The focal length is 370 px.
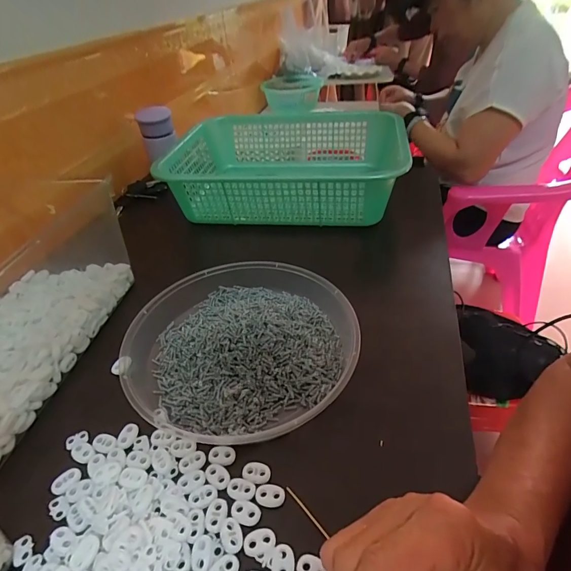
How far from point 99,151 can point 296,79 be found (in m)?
1.12

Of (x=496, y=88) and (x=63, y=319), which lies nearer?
(x=63, y=319)

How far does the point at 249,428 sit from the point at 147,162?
627 mm

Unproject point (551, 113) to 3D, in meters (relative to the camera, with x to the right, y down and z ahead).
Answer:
(0.631, -0.407, 0.889)

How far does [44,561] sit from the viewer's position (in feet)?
0.87

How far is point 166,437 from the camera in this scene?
330 millimetres

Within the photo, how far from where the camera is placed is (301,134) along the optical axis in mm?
742

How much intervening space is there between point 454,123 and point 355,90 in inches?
41.70

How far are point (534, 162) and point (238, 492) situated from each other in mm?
1087

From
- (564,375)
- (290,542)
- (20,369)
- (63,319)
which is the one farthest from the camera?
(63,319)

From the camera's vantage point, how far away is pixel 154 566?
0.825 feet

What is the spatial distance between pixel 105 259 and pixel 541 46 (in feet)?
3.23

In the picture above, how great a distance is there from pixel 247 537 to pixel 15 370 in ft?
0.92

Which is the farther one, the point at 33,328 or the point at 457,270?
the point at 457,270

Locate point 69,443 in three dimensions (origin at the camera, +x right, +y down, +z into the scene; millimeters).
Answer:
(-194, 143, 338)

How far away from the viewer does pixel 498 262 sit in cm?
112.8

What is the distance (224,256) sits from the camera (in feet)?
2.06

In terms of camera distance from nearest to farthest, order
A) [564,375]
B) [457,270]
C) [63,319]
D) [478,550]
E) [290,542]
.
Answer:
1. [478,550]
2. [290,542]
3. [564,375]
4. [63,319]
5. [457,270]

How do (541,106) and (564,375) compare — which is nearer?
(564,375)

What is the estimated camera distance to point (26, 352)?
0.39m

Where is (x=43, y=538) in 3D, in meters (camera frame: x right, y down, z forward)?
(-0.180, 0.189, 0.279)

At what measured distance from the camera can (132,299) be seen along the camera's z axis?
1.674 feet

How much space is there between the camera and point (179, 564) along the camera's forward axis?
259 millimetres
